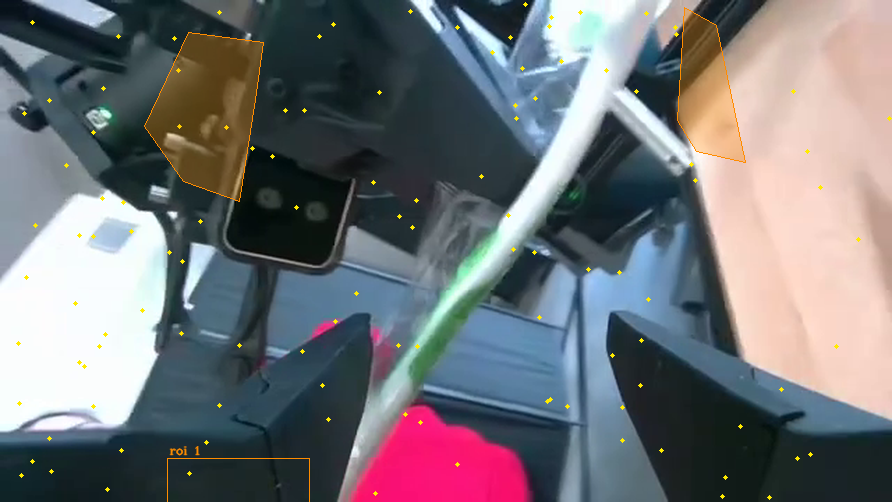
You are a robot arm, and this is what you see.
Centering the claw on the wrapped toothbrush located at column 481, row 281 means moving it 0.2 in to the left and 0.7 in up.
